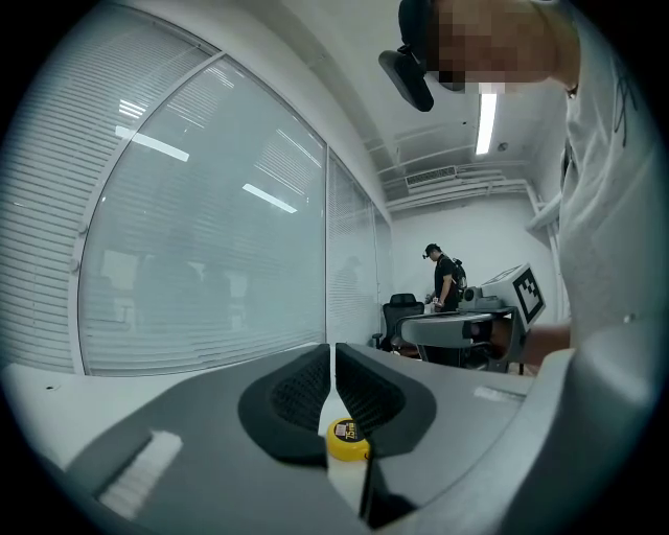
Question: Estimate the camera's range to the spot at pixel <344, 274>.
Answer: approx. 1.21 meters

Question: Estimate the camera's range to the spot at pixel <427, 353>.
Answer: approx. 0.18 meters

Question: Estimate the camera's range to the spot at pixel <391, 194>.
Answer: approx. 2.97 meters

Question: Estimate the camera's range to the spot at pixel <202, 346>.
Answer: approx. 0.40 meters

